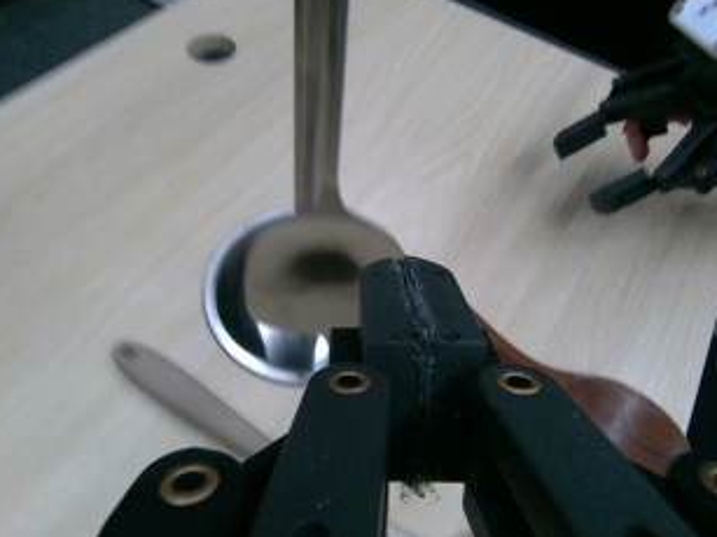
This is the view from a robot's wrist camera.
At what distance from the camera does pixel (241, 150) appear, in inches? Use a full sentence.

The estimated depth of pixel (241, 150) from the camera is 17.4 in.

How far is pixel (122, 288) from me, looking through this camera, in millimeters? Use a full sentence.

The range from the camera to pixel (122, 288) is 360 mm.

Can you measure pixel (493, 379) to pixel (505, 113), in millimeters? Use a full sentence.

From pixel (493, 379) to pixel (505, 113) it is 479 mm.

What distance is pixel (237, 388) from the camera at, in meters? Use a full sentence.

The camera sees pixel (237, 388) at a depth of 0.328 m.

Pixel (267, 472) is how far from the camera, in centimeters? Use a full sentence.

The camera sees pixel (267, 472) at a depth of 6.3 cm.

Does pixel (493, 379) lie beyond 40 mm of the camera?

yes

